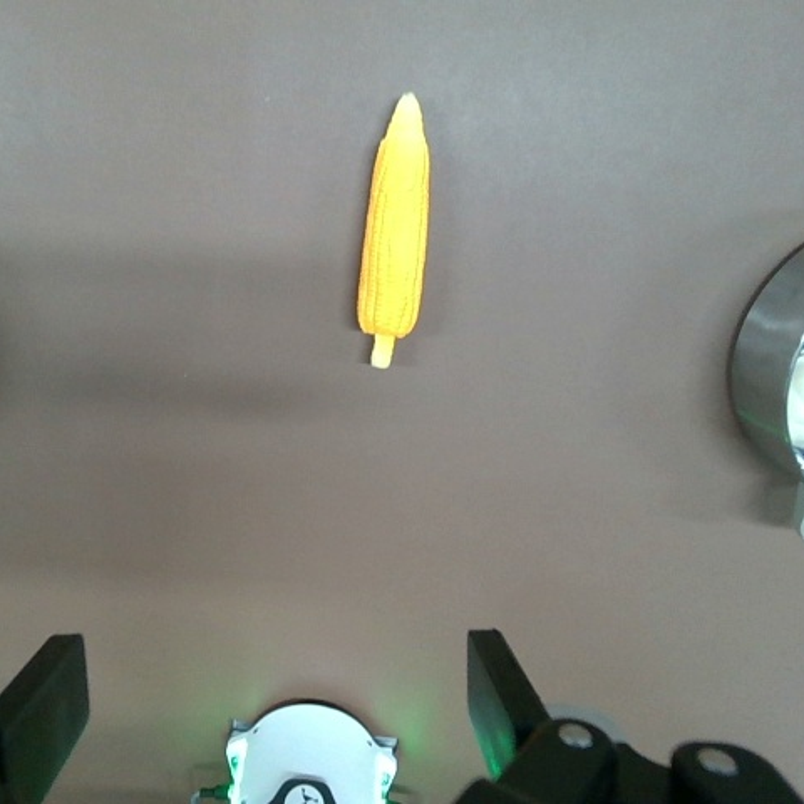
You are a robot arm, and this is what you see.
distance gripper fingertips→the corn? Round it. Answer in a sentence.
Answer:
The separation between the fingertips and the corn measures 39 centimeters.
